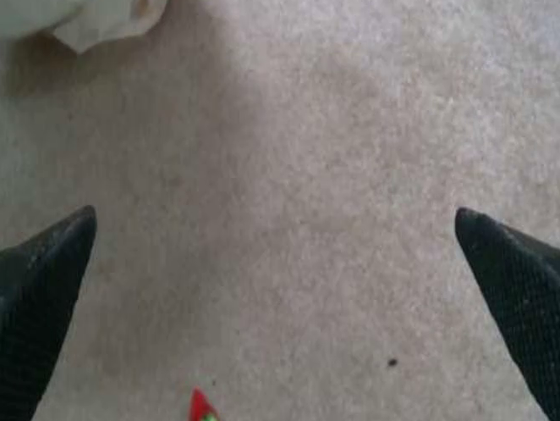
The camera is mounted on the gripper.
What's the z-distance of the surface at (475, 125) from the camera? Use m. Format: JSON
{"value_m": 0.397}
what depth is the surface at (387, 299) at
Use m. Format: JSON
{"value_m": 0.306}
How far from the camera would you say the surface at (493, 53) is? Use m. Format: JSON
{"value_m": 0.447}
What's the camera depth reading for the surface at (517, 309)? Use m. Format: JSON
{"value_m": 0.101}
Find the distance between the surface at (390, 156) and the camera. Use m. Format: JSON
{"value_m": 0.368}
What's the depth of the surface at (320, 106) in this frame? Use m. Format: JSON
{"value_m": 0.374}
